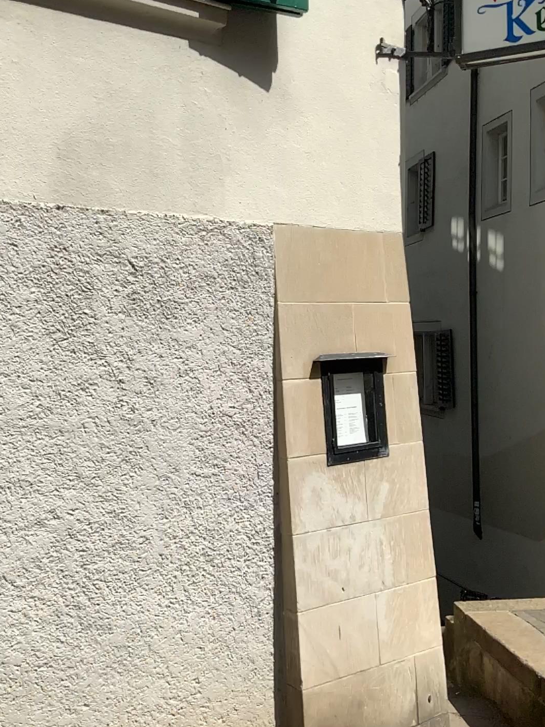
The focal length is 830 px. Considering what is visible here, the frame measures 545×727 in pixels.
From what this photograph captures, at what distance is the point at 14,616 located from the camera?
2.57 metres

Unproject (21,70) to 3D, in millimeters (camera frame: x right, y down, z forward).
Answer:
(-769, -897, 2581)

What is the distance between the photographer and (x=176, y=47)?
2927mm

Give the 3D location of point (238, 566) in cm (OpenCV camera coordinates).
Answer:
(-13, 77, 311)

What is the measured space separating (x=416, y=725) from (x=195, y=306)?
6.70ft

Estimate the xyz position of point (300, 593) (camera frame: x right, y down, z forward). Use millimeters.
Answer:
(110, 893, 3174)

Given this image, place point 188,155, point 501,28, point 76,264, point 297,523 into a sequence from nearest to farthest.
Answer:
point 76,264
point 188,155
point 297,523
point 501,28

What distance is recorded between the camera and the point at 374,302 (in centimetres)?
349

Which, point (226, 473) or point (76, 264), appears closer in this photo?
point (76, 264)

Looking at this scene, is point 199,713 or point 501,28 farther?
point 501,28

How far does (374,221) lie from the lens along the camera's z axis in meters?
3.49

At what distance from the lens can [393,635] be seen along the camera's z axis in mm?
3452

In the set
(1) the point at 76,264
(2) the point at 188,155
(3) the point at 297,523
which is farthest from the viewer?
(3) the point at 297,523

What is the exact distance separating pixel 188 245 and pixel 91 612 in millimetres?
1315

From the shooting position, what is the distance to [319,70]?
11.0ft

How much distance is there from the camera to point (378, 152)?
3511 mm

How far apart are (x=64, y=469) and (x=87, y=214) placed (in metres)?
0.84

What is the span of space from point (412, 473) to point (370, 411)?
333 millimetres

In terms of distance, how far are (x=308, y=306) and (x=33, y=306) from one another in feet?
3.66

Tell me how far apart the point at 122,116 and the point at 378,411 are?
1.56 metres

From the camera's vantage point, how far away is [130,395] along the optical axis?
283cm

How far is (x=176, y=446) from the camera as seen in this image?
2.94 metres
